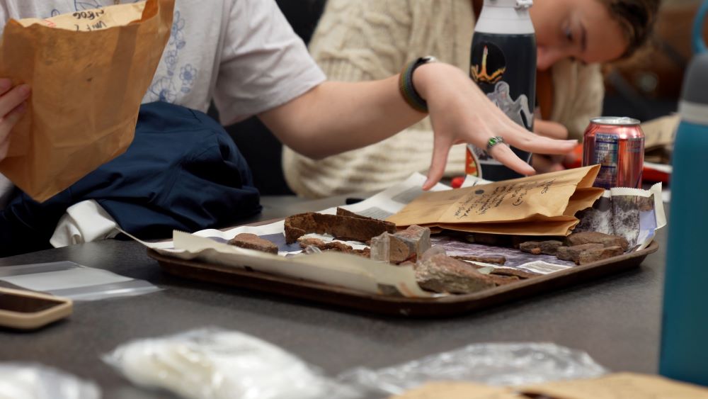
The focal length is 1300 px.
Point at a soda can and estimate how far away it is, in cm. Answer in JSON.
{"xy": [614, 151], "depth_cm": 140.7}
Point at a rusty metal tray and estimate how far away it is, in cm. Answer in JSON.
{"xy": [398, 302], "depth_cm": 111.5}
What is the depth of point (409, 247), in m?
1.259
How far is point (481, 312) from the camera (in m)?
1.146
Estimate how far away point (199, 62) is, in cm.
172.0
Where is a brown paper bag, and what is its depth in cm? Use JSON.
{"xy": [508, 205], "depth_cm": 136.8}
